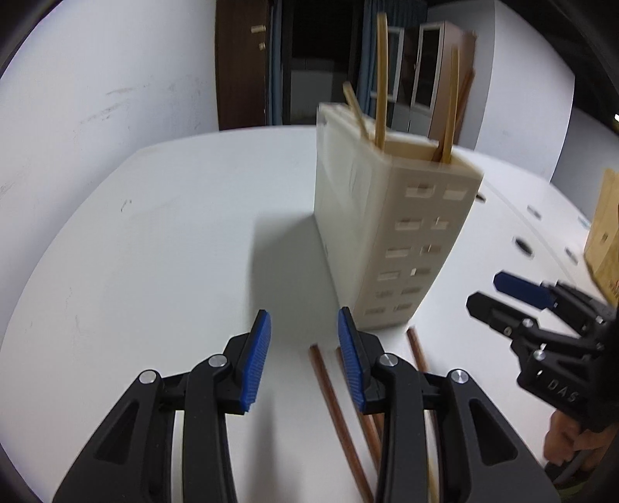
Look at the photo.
**please estimate depth for the surface at 212,153
[centimeters] Tell me briefly.**
Roughly 52.7 centimeters from the viewpoint.

**Is the surface at 416,426 nearer to the camera than the surface at 141,210, or the other way round? Tell me briefly.**
The surface at 416,426.

**Report the depth value at the surface at 399,282. [centimeters] Tell me briefly.**
The depth is 16.7 centimeters.

